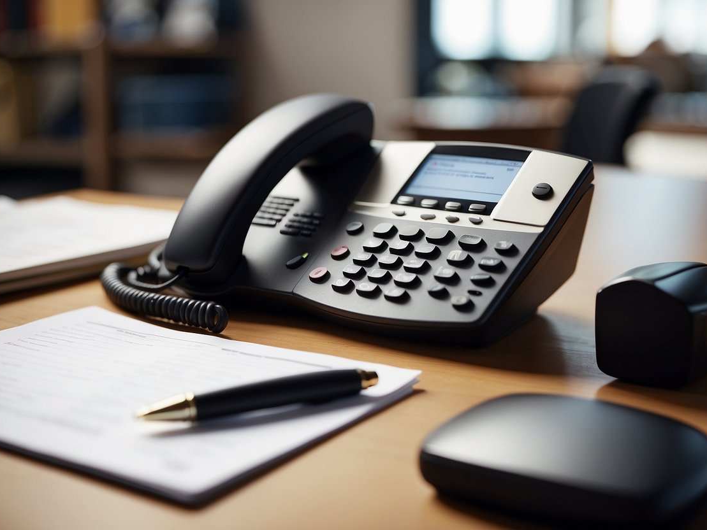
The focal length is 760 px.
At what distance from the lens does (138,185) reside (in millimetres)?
2952

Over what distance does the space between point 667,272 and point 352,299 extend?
20cm

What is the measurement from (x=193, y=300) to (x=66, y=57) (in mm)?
2646

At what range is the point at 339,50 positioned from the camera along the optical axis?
9.05ft

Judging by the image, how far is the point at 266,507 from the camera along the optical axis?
1.03 feet

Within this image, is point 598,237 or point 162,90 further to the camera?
point 162,90

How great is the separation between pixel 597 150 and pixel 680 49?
2.36 m

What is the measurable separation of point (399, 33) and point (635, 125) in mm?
1152

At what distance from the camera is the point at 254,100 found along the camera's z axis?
287 centimetres

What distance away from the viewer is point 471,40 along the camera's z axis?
136 inches

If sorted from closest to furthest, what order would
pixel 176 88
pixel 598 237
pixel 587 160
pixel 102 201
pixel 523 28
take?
pixel 587 160
pixel 598 237
pixel 102 201
pixel 176 88
pixel 523 28

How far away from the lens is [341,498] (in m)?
0.32

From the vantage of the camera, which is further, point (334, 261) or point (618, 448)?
point (334, 261)

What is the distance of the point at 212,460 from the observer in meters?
0.34

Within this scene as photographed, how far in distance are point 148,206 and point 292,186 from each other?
487mm

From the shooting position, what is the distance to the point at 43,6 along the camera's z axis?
291 centimetres

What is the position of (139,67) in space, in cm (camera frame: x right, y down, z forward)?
(-81, -75, 290)

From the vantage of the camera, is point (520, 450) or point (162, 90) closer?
point (520, 450)

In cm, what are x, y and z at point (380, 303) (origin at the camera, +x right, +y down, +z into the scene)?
(2, 3, 51)

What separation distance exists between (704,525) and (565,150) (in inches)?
67.4

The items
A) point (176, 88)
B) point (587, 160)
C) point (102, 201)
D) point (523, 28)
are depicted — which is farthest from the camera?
point (523, 28)

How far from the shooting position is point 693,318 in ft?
1.38

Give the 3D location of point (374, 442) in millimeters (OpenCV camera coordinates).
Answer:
(10, 86, 371)
